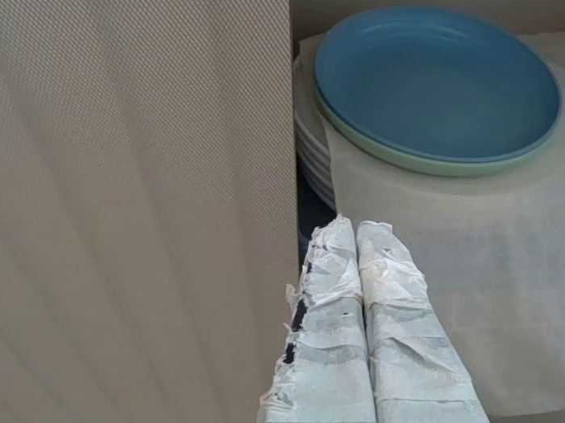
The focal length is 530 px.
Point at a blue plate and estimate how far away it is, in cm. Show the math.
Pixel: (436, 83)
Edge pixels: (313, 78), (561, 106)
Size in pixels = √((561 − 313)² + (106 − 78)²) = 250 px
True size ≈ 19.3 cm
Depth = focal length × true size / size in pixels = 530 × 19.3 / 250 = 40.9 cm
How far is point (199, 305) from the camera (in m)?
0.347
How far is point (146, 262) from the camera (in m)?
0.310
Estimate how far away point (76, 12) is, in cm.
19.9
